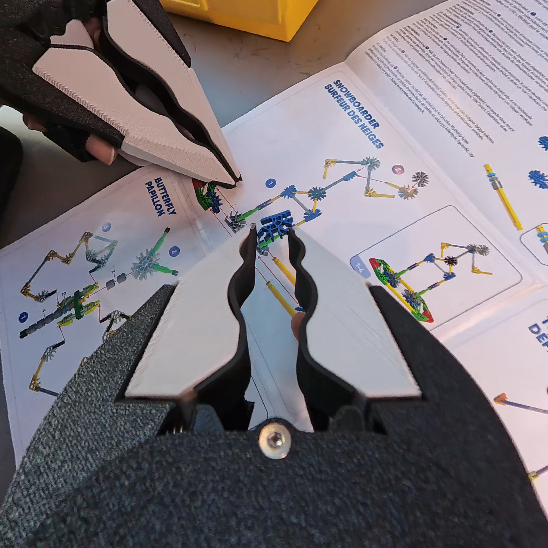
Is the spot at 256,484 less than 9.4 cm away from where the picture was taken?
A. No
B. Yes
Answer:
B
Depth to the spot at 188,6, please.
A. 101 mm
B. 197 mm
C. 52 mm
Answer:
B
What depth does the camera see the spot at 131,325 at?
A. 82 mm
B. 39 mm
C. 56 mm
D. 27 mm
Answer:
A
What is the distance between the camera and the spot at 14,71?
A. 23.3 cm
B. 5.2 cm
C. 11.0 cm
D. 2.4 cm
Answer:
C
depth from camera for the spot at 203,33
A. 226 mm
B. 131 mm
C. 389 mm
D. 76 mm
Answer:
A
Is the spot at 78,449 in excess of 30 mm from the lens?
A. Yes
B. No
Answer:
A
